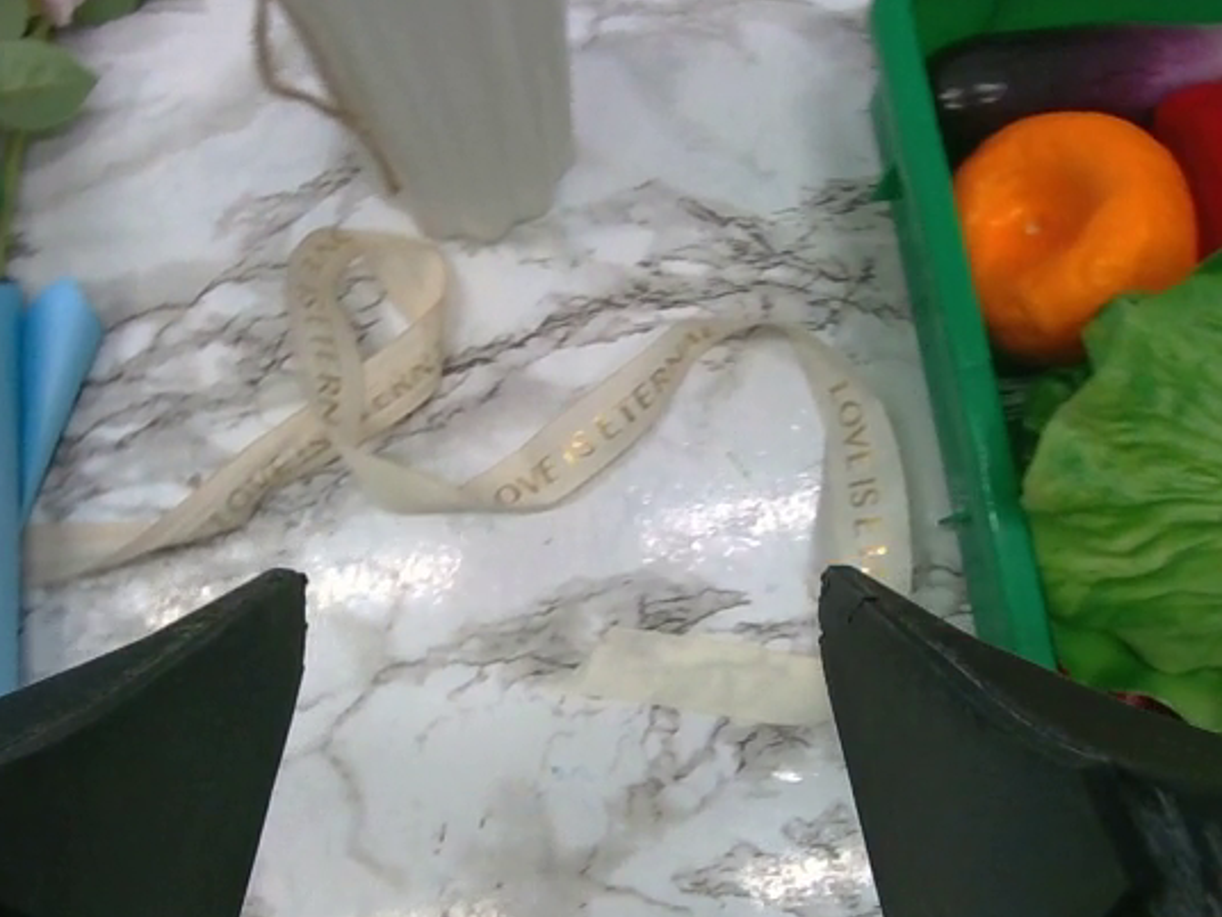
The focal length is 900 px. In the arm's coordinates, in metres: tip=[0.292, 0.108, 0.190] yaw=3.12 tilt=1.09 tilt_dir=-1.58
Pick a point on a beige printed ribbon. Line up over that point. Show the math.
Beige printed ribbon: at (356, 398)
Spot straight below the gripper: (593, 634)
Error right in the picture ~ -0.087 m
Error up in the picture ~ 0.087 m
Picture right, in the arm's axes = (cos(yaw), sin(yaw)) = (cos(3.12), sin(3.12)) = (-1.000, 0.022)
Picture up, in the arm's axes = (-sin(yaw), cos(yaw)) = (-0.022, -1.000)
Move = error right * picture right + error up * picture up = -0.087 * (-1.000, 0.022) + 0.087 * (-0.022, -1.000) = (0.085, -0.089) m
Target = tip + move = (0.292, 0.108) + (0.085, -0.089) = (0.377, 0.019) m
Length of the move = sqrt(0.085**2 + (-0.089)**2) = 0.123 m
Lined up to begin with (within 0.02 m)? 0.123 >= 0.02, so no
